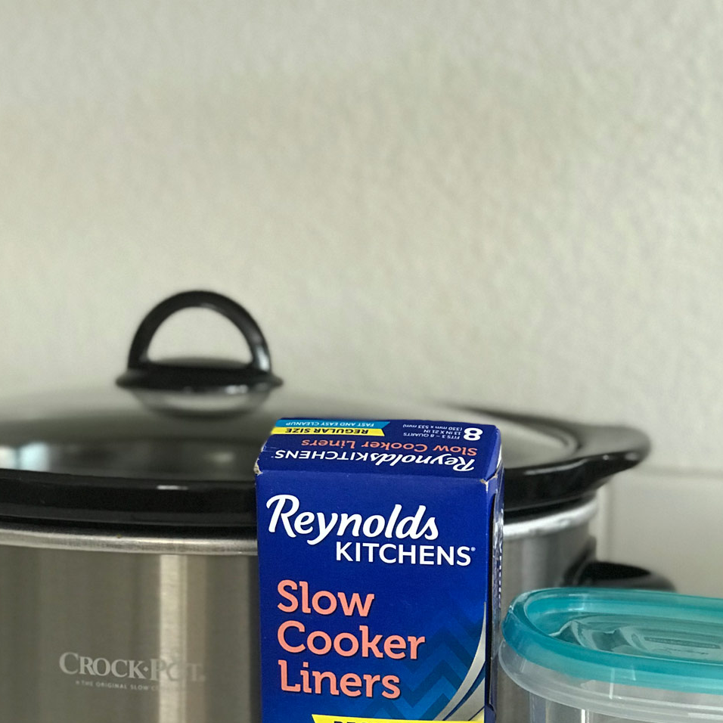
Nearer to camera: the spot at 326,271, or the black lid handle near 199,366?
the black lid handle near 199,366
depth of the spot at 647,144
100.6 centimeters
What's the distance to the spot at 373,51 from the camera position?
104.6 centimeters
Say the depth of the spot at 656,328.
102.2 centimeters
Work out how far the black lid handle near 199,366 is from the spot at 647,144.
25.8 centimeters
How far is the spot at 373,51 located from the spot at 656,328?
20.5 centimeters
